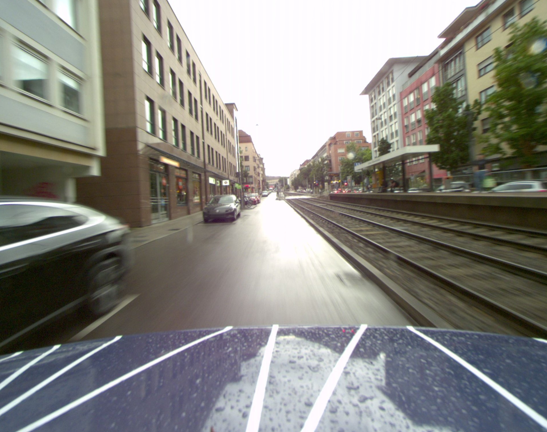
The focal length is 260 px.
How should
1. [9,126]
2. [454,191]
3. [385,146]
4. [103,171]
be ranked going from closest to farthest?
[9,126] → [103,171] → [454,191] → [385,146]

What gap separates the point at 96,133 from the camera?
925 centimetres

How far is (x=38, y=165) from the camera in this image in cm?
774

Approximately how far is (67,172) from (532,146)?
25.7 metres

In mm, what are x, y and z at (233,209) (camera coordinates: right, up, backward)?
(-2225, 406, -14595)

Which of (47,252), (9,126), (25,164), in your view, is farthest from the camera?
(25,164)

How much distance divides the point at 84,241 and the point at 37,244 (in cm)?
50

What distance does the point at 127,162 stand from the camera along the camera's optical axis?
490 inches

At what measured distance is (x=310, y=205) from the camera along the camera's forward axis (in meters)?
26.8

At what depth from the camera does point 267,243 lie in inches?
342

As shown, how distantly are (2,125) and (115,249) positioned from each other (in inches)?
220

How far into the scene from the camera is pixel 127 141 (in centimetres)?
1231

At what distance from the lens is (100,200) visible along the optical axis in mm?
12593

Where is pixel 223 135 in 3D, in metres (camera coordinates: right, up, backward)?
(-6.60, 10.62, -33.74)

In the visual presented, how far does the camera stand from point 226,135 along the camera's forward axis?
35.9m

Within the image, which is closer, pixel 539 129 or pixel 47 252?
pixel 47 252

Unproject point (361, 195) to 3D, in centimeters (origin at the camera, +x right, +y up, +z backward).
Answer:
(798, 189, -2361)

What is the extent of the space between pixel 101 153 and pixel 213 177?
17639mm

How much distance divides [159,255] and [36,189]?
5.94 metres

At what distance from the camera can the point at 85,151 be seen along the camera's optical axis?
870 centimetres

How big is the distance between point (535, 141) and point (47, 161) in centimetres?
2577

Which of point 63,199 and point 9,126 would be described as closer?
point 9,126
